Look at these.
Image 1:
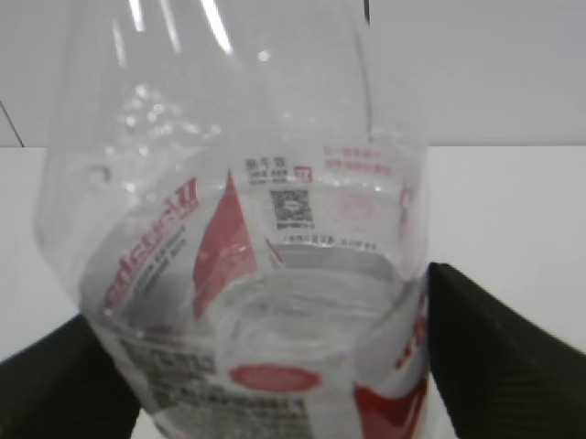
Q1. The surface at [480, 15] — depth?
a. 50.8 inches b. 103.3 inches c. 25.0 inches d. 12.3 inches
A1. d. 12.3 inches

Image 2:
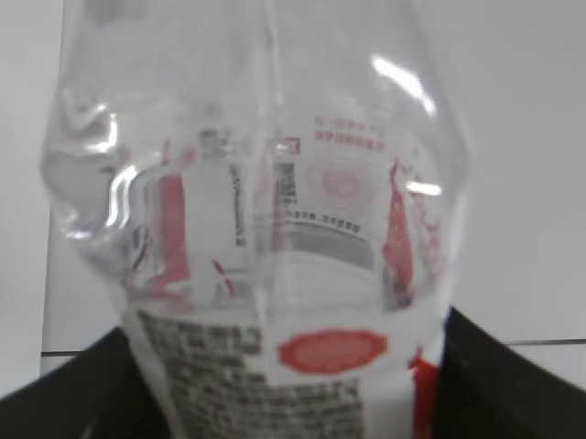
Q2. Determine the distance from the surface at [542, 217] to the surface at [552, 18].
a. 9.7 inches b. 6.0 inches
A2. b. 6.0 inches

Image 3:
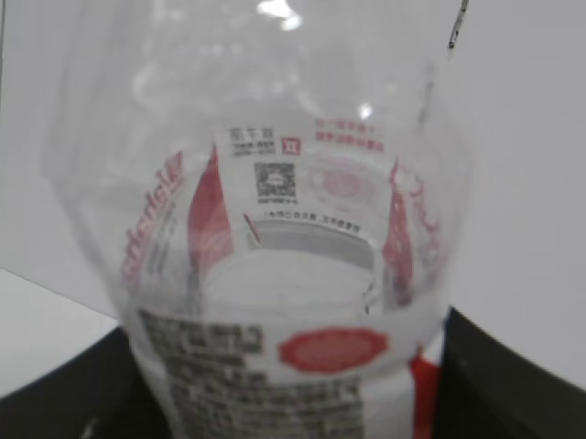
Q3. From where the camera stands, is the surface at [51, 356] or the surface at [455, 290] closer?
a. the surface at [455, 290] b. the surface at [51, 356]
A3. a. the surface at [455, 290]

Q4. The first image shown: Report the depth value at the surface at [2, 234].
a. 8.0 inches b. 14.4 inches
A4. b. 14.4 inches

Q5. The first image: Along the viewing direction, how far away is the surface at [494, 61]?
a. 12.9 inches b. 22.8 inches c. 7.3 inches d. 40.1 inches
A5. a. 12.9 inches

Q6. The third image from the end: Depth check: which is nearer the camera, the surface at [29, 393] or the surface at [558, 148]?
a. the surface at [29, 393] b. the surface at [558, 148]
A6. a. the surface at [29, 393]

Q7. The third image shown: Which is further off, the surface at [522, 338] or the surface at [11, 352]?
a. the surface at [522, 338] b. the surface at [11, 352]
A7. b. the surface at [11, 352]

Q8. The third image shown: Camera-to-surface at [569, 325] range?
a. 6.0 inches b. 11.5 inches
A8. b. 11.5 inches

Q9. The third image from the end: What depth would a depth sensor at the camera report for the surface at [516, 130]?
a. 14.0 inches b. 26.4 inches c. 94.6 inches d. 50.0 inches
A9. a. 14.0 inches

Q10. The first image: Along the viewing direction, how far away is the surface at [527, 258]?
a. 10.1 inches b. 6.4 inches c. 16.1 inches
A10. a. 10.1 inches

